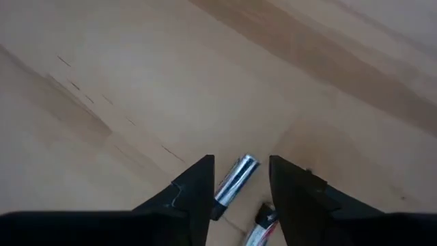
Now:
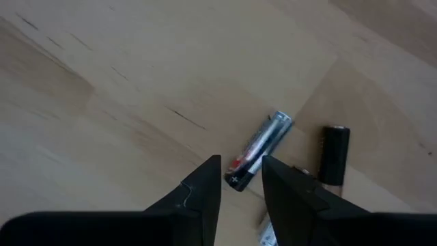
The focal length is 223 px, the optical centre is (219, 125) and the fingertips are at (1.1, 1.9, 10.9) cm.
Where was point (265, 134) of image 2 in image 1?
[235, 172]
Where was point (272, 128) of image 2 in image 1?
[241, 167]
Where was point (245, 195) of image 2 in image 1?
[221, 223]
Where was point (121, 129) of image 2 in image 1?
[127, 162]
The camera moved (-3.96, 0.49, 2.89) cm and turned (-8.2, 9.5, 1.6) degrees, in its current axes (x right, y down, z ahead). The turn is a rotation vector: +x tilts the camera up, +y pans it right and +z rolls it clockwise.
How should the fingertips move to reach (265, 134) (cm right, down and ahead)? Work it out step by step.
Match in image 1: (235, 172)
Lens distortion: small
Corrected for the turn = (235, 172) rotated by (8.2, -9.5, -1.6) degrees = (199, 139)
Shift in x = 199 - 265 = -66 px
Pixels from centre = 199 - 219 = -20 px
Depth = (focal length · move right - pixels from centre · move ahead) / shift = (223 · (-3.96) - (-20) · 2.89) / (-66) = (-883.08 - (-57.8)) / (-66) = -825.28 / (-66) = 12.5 cm
Right of the camera = (x - centre x) · depth / focal length = (265 - 219) · 12.5 / 223 = 2.6 cm
Down from the camera = (y - centre y) · depth / focal length = (134 - 125) · 12.5 / 223 = 0.5 cm
From the fingertips = (right, down, depth) - fingertips = (2.6, 0.5, 12.5) - (1.1, 1.9, 10.9) = (1.5, -1.4, 1.6) cm
Between the fingers? no
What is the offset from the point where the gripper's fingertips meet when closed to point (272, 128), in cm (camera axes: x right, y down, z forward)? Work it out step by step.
Match in image 1: (241, 167)
Lens distortion: small
Corrected for the turn = (241, 167) rotated by (8.2, -9.5, -1.6) degrees = (205, 134)
Shift in x = 205 - 272 = -67 px
Pixels from centre = 205 - 219 = -14 px
Depth = (focal length · move right - pixels from centre · move ahead) / shift = (223 · (-3.96) - (-14) · 2.89) / (-67) = (-883.08 - (-40.46)) / (-67) = -842.62 / (-67) = 12.6 cm
Right of the camera = (x - centre x) · depth / focal length = (272 - 219) · 12.6 / 223 = 3.0 cm
Down from the camera = (y - centre y) · depth / focal length = (128 - 125) · 12.6 / 223 = 0.2 cm
From the fingertips = (right, down, depth) - fingertips = (3.0, 0.2, 12.6) - (1.1, 1.9, 10.9) = (1.9, -1.7, 1.7) cm
Between the fingers? no
